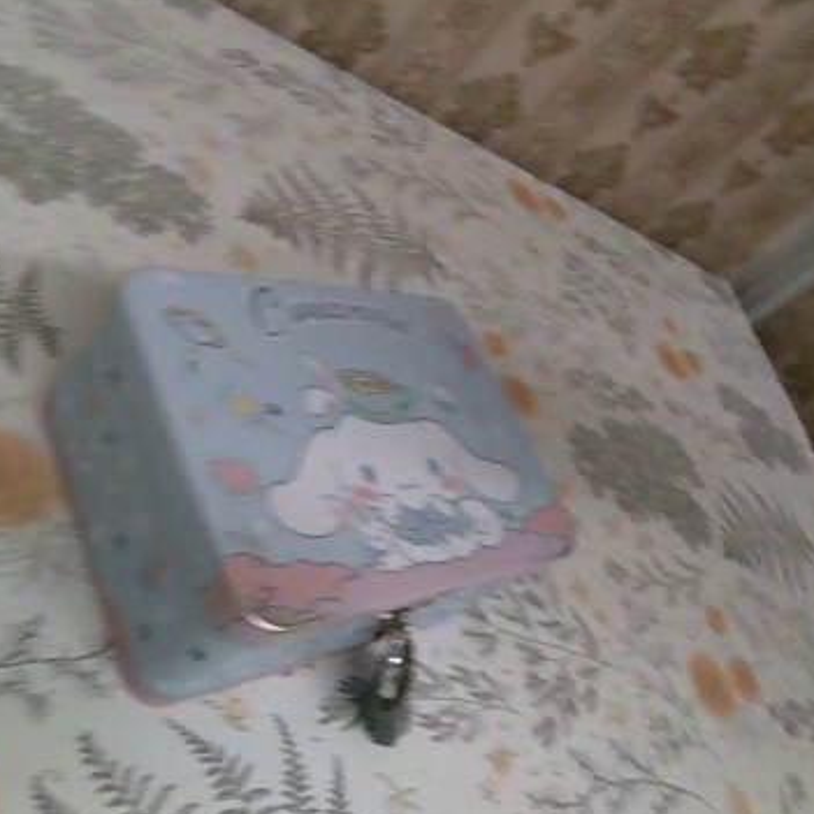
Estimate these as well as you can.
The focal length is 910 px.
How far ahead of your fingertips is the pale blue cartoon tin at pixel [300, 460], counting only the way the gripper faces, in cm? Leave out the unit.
19.1
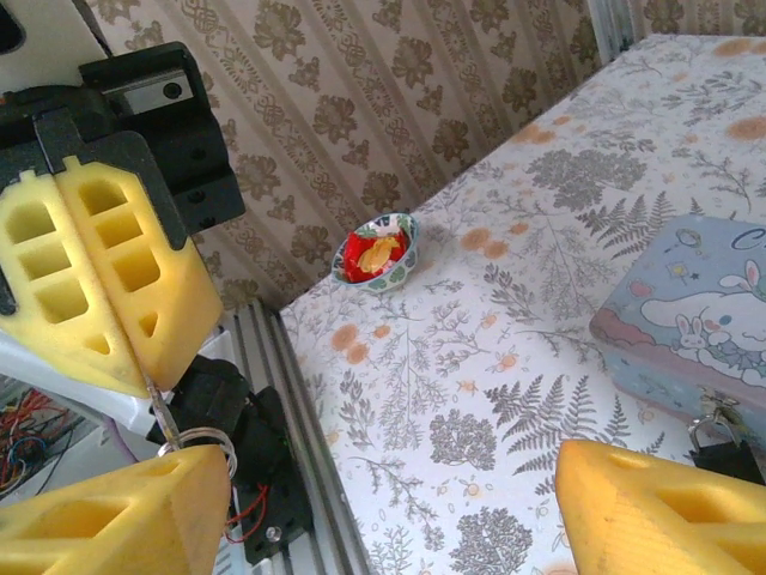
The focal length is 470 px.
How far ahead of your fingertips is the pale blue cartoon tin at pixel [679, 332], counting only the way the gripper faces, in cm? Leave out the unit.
18.6
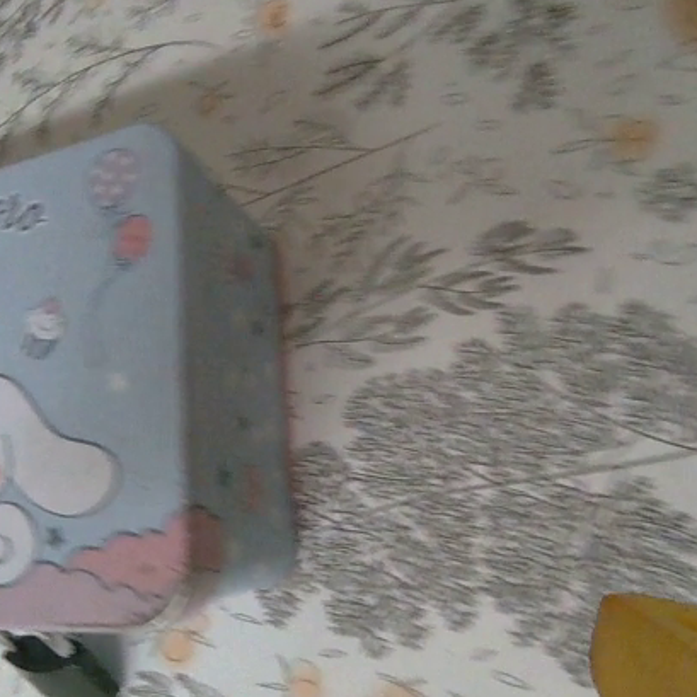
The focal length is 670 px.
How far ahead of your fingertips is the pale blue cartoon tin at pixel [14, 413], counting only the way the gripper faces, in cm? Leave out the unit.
8.7
